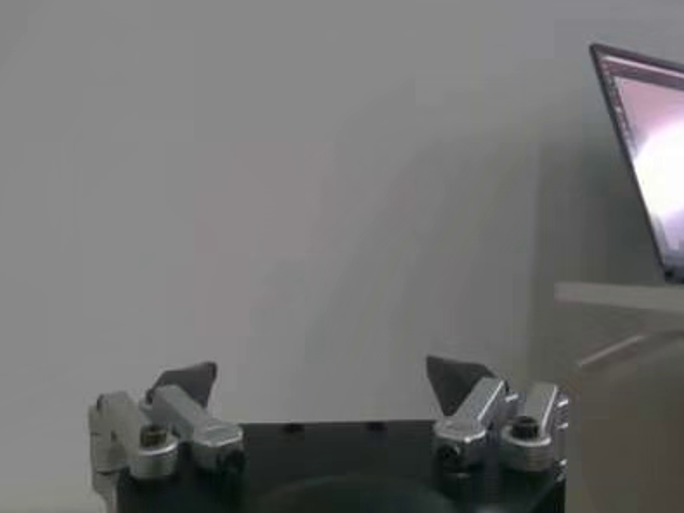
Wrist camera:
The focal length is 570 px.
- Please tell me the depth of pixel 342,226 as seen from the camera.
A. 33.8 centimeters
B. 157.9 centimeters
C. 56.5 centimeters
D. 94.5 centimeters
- C. 56.5 centimeters
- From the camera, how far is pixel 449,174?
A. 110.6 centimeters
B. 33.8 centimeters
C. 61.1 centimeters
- C. 61.1 centimeters
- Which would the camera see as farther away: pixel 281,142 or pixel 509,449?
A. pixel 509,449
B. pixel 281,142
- B. pixel 281,142
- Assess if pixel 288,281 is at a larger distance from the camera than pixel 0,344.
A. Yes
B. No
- A. Yes
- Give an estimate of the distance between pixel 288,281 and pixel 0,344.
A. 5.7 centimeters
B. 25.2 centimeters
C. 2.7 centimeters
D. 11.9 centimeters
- B. 25.2 centimeters
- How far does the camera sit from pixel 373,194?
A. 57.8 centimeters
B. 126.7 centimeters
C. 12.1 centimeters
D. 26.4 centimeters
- A. 57.8 centimeters
